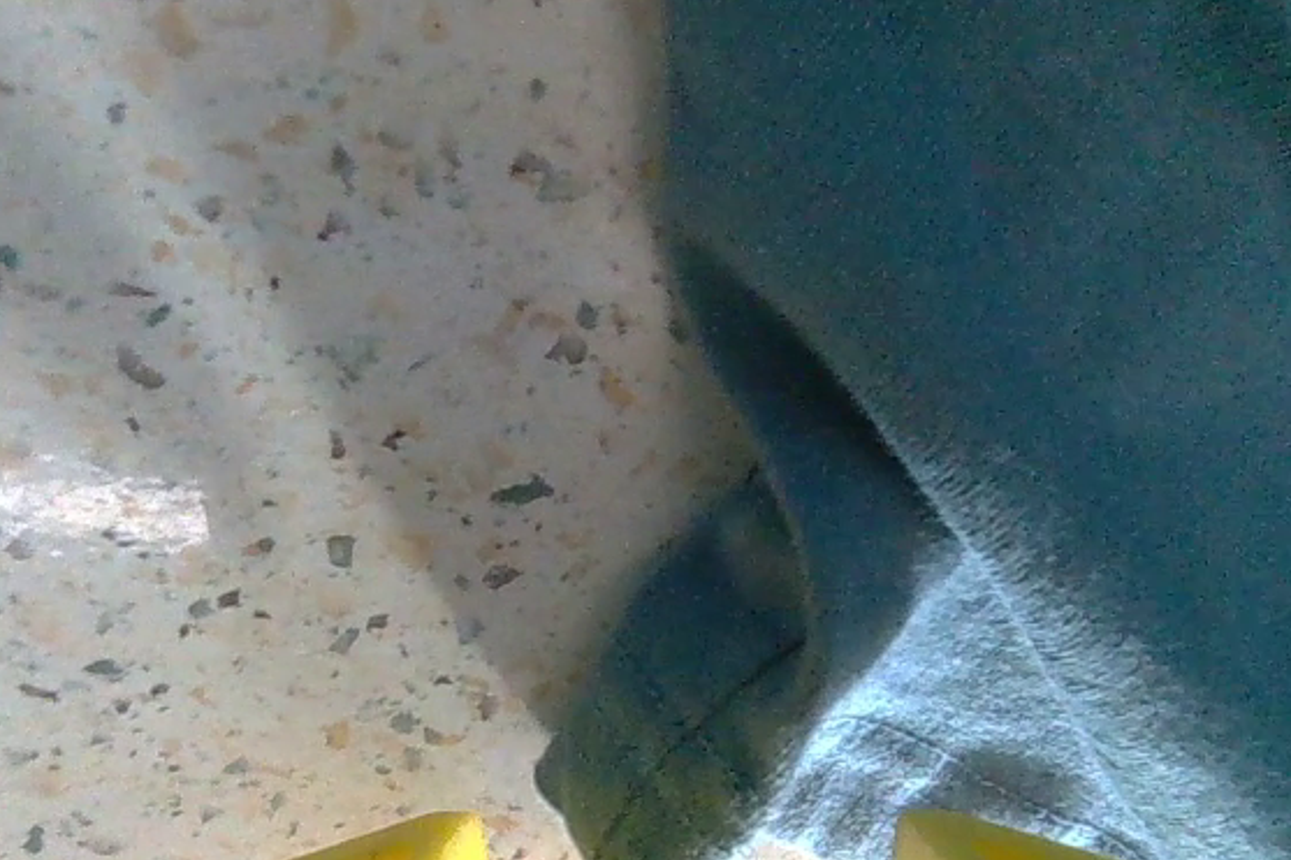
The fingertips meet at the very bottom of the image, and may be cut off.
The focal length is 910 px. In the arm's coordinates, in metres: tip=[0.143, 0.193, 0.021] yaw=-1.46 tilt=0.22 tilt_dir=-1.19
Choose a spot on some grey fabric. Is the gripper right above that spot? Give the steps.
Grey fabric: at (1041, 239)
Spot straight below the gripper: (686, 841)
Gap right in the image ≈ 0.037 m
Gap up in the image ≈ 0.059 m
Image right, in the arm's axes = (cos(yaw), sin(yaw)) = (cos(-1.46), sin(-1.46)) = (0.111, -0.994)
Image up, in the arm's axes = (-sin(yaw), cos(yaw)) = (0.994, 0.111)
Move = gap right × image right + gap up × image up = 0.037 × (0.111, -0.994) + 0.059 × (0.994, 0.111) = (0.063, -0.030) m
Target = tip + move = (0.143, 0.193) + (0.063, -0.030) = (0.206, 0.163) m
Length of the move = √(0.063² + (-0.030)²) = 0.070 m
Lined up (within 0.02 m)? 0.070 ≥ 0.02, so no
